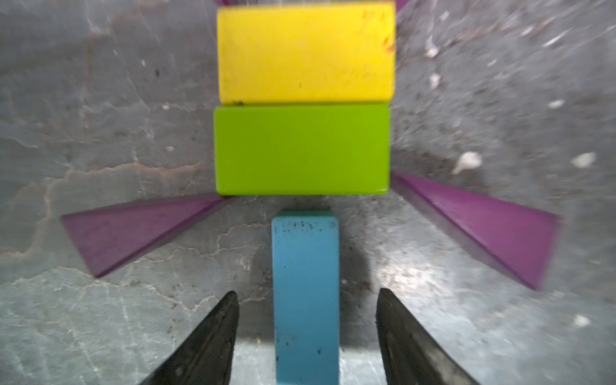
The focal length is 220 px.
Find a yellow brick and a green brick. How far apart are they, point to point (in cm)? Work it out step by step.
Yellow brick: at (317, 52), depth: about 7.1 cm
Green brick: at (300, 150), depth: about 7.3 cm
Gap in the image plane: about 3.0 cm
Depth gap = 7.3 - 7.1 = 0.2 cm
Straight-line distance = sqrt(gap in the image plane^2 + depth gap^2) = sqrt(3.0^2 + 0.2^2) = 3.0 cm
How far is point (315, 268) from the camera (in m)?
0.09
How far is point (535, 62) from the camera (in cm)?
9.6
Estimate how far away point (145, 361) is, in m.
0.11
